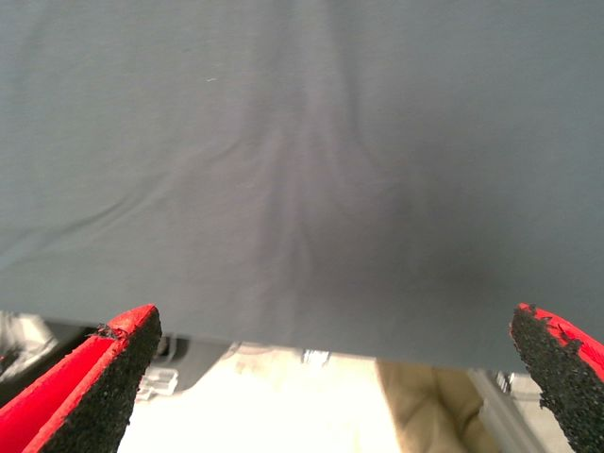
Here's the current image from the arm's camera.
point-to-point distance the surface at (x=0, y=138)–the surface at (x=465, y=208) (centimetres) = 27.8
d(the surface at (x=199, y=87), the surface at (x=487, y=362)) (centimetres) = 26.9
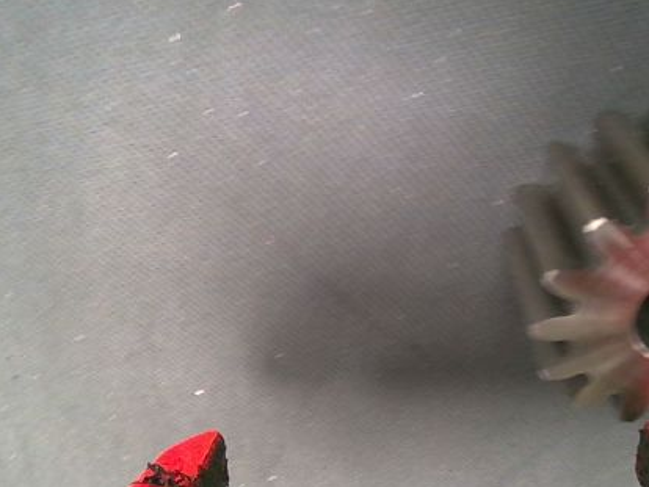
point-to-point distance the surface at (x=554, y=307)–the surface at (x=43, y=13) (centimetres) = 8.1
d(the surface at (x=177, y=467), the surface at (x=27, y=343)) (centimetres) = 5.4
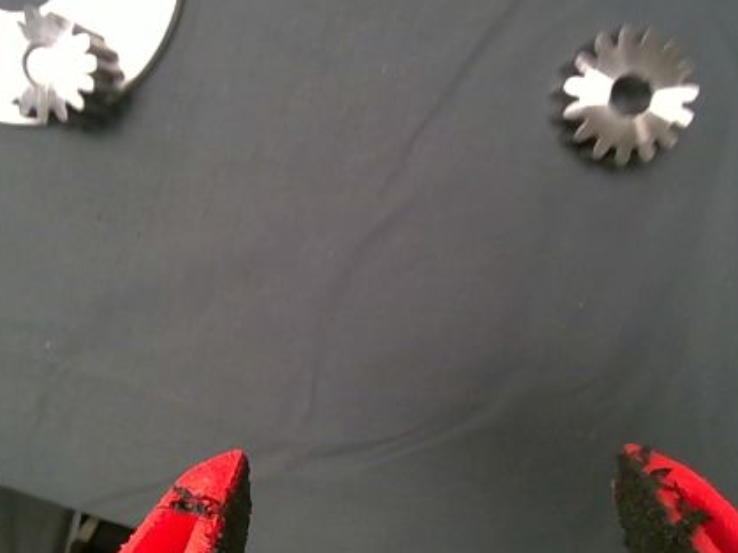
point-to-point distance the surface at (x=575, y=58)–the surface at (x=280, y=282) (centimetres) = 16.3
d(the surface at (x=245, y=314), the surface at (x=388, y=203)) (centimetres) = 8.2
